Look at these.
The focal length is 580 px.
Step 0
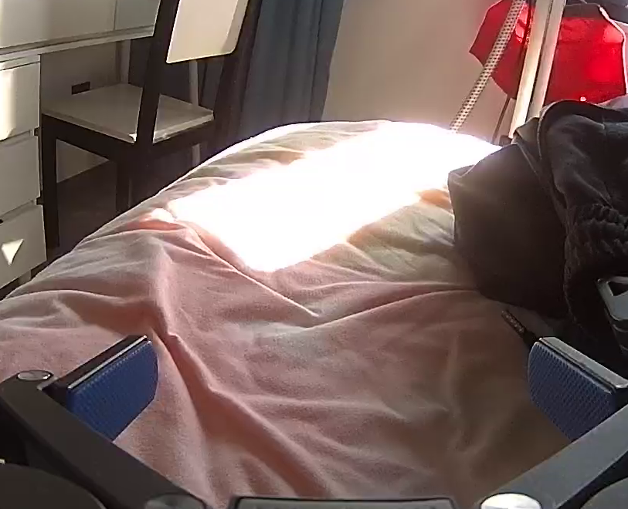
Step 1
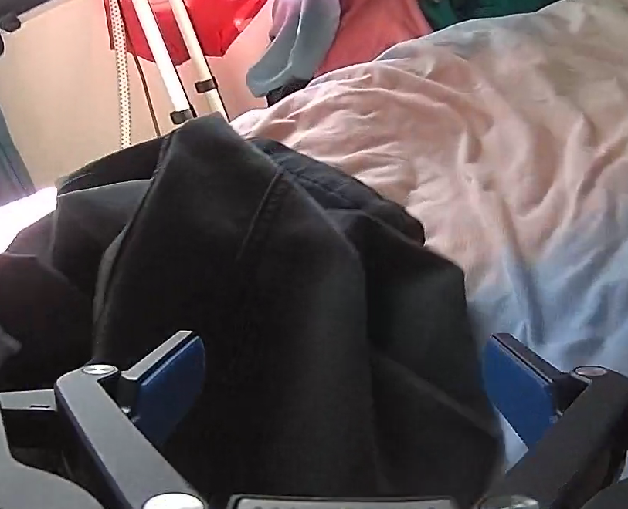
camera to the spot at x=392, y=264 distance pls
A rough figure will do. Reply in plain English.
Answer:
It's about 29 centimetres away.
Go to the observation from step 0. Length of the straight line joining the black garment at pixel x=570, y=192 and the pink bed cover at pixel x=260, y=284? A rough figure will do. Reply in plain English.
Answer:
Best guess: 21 centimetres.
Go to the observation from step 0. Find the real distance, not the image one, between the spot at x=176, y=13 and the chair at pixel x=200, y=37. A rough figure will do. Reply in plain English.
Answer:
That's roughly 15 centimetres.
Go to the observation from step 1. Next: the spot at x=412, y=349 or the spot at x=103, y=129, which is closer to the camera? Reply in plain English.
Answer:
Pretty sure it's the spot at x=412, y=349.
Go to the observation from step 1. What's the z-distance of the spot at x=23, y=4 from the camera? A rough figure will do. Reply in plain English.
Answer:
151 centimetres, roughly.
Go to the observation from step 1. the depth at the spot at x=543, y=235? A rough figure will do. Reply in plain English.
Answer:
Approximately 31 centimetres.
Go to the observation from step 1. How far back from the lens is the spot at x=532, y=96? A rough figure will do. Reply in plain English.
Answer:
The spot at x=532, y=96 sits about 43 centimetres away.
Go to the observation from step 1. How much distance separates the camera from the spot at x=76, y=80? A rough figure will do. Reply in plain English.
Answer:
The spot at x=76, y=80 sits about 156 centimetres away.
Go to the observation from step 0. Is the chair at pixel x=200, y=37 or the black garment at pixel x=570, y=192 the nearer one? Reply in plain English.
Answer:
The black garment is in front.
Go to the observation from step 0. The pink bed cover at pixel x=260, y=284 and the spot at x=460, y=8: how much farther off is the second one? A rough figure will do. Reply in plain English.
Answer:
I'd say 128 centimetres.
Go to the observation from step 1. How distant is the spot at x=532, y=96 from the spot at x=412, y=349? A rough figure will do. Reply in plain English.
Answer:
Around 28 centimetres, point to point.
